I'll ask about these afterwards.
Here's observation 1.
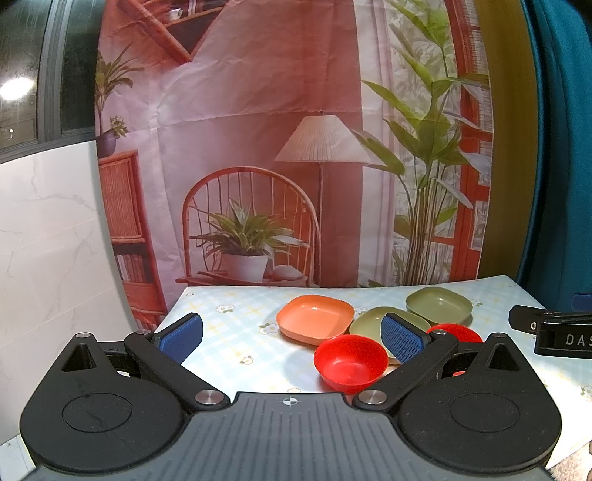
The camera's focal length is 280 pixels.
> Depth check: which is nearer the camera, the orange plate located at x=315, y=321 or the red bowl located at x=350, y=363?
The red bowl
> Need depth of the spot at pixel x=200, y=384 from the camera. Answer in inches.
2.6in
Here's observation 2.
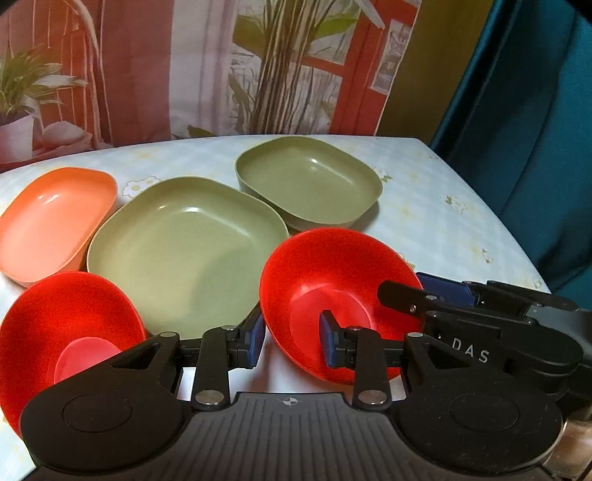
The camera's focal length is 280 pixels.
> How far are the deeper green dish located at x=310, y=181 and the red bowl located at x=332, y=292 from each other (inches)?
6.1in
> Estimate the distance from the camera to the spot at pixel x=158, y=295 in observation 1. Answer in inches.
35.6in
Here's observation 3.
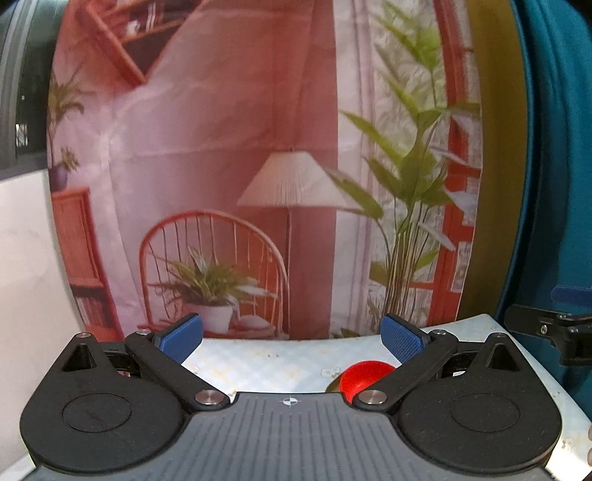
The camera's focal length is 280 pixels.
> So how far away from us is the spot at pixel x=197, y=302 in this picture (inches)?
28.0in
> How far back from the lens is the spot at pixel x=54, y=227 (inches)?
28.5in
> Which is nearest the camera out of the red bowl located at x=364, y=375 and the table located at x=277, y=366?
The red bowl
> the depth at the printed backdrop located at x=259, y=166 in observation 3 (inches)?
23.3in
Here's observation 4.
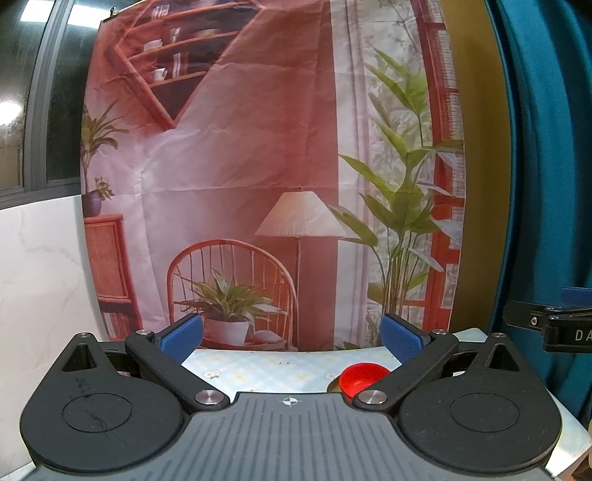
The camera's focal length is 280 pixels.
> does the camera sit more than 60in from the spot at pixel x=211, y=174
No
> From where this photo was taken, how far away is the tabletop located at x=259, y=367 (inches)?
26.9in
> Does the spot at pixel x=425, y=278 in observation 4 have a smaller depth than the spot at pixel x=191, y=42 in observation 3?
No
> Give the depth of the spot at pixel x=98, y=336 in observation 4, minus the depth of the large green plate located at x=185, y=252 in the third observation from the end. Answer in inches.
28.1in
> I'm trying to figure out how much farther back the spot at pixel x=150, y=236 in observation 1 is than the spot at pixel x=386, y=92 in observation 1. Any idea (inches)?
9.3in
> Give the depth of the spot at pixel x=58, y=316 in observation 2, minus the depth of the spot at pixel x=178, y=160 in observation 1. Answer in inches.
-23.1in
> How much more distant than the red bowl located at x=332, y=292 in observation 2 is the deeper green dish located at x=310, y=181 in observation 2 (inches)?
4.2in
